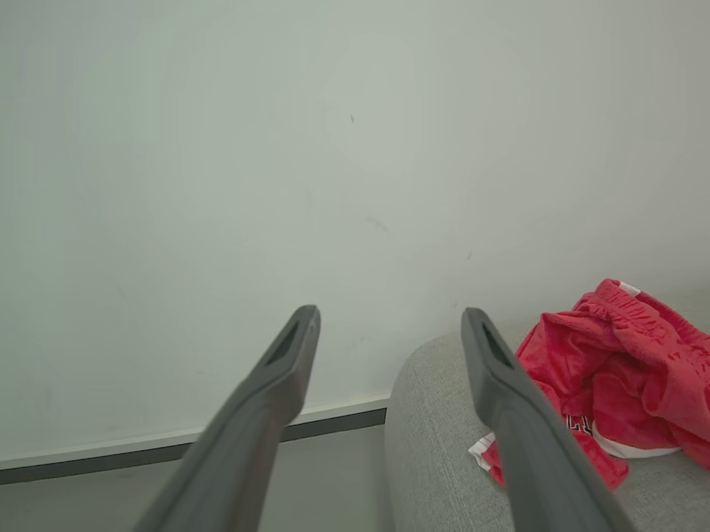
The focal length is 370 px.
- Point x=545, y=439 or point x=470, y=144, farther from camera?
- point x=470, y=144
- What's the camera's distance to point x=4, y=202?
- 56.2 cm
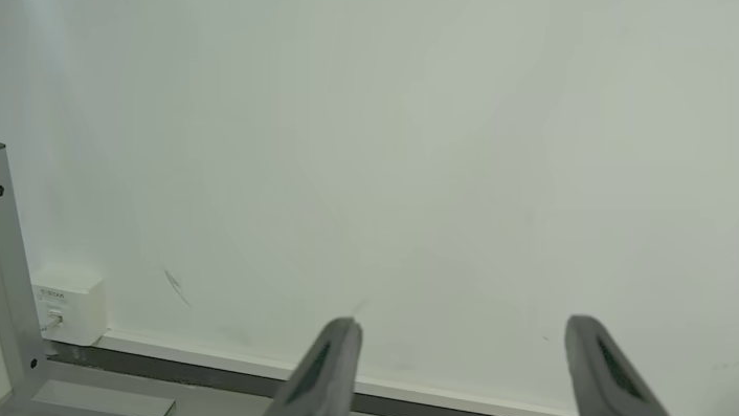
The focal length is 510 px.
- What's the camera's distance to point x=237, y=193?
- 70.8 cm
